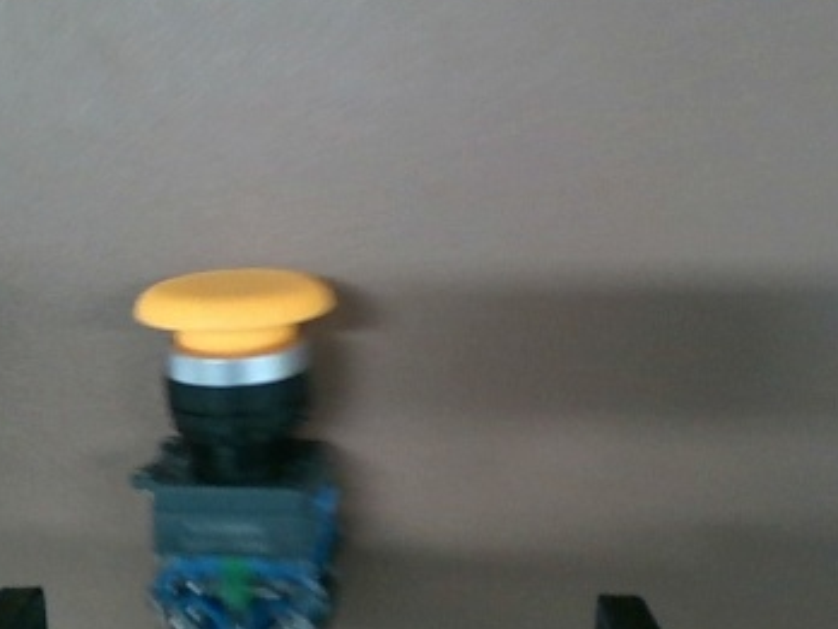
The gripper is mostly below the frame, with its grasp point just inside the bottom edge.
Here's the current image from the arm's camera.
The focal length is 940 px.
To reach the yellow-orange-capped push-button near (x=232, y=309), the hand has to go left.
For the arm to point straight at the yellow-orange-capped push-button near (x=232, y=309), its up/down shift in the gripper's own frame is 51 mm up.
